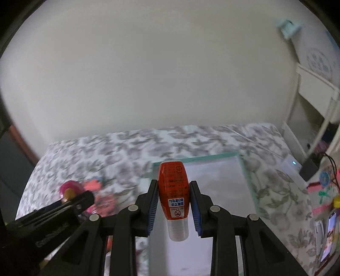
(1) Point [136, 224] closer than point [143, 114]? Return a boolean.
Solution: true
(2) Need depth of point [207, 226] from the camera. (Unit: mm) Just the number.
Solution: 65
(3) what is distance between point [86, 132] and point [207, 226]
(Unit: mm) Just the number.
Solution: 682
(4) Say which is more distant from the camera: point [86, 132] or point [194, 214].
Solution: point [86, 132]
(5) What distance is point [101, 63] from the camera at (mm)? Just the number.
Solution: 340
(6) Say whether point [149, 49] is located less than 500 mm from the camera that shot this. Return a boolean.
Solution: true
